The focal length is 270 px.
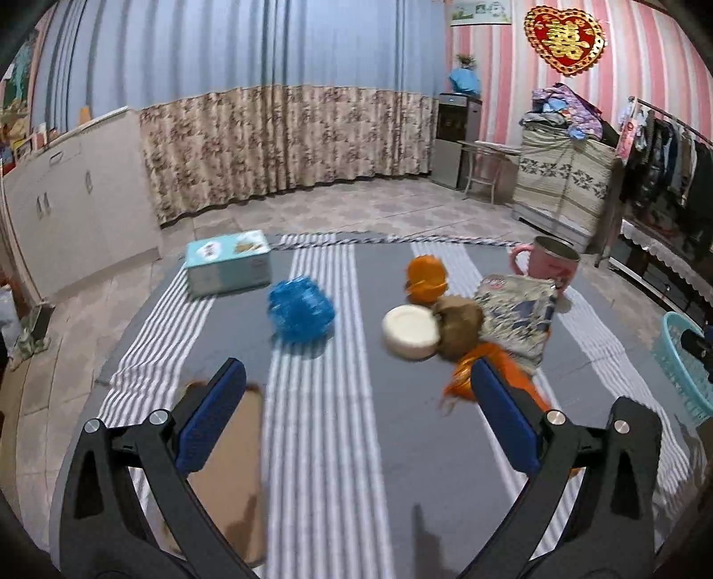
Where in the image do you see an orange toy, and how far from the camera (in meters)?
[426,279], 0.316 meters

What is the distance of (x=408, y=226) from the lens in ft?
5.629

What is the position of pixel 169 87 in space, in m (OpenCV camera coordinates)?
(-1.324, -1.387, 1.220)

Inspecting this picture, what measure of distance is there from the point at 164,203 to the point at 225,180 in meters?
0.523

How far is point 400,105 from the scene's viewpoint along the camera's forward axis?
231.5cm

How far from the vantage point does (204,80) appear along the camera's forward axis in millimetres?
1349

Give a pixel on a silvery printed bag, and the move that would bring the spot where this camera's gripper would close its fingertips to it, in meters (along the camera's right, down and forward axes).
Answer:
[517,319], offset (0.158, 0.001, 0.106)

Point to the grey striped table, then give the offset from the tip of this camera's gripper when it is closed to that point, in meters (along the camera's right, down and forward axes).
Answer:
(321, 401), offset (-0.028, 0.059, 0.073)

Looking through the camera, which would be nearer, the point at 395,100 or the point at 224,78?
the point at 224,78

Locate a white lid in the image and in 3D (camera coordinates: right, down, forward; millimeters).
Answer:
[410,332], at (50, 46, 250)

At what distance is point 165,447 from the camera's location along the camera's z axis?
48 millimetres

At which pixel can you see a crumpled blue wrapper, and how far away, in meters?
[301, 311], 0.241 meters

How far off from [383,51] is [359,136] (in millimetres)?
942

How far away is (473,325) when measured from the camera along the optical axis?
227mm

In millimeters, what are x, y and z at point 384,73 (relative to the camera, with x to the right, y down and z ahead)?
(261, -1989, 2046)

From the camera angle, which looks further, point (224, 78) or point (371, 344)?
point (224, 78)

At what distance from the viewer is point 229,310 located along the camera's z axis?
0.289m

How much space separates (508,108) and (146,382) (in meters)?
3.054

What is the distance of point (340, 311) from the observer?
0.295 m

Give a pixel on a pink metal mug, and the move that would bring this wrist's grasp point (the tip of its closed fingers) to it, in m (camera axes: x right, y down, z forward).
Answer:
(551, 265), offset (0.252, -0.057, 0.162)

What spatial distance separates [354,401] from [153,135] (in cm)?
214.2

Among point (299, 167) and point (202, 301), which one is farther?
point (299, 167)

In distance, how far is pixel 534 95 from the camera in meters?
1.455
